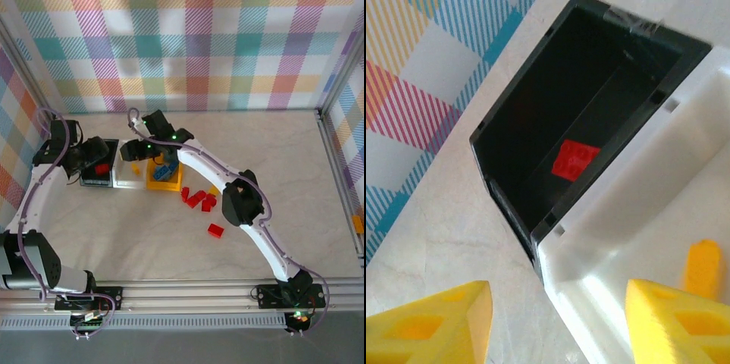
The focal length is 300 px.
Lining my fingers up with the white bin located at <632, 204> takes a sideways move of 5 centimeters right.
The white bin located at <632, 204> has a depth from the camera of 18 centimeters.
